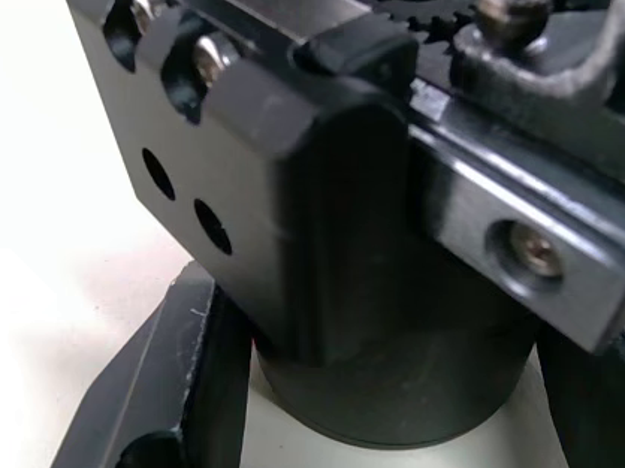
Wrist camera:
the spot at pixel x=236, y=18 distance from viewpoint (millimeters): 53
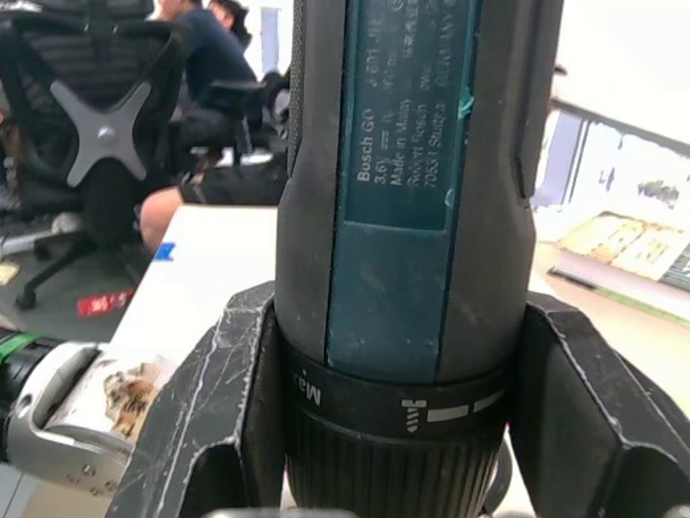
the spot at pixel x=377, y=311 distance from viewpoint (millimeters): 67
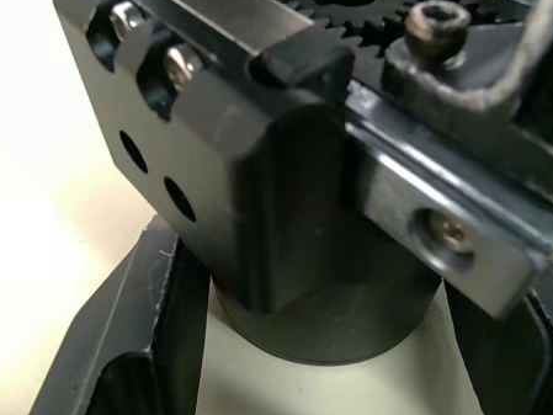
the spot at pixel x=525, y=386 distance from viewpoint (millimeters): 64
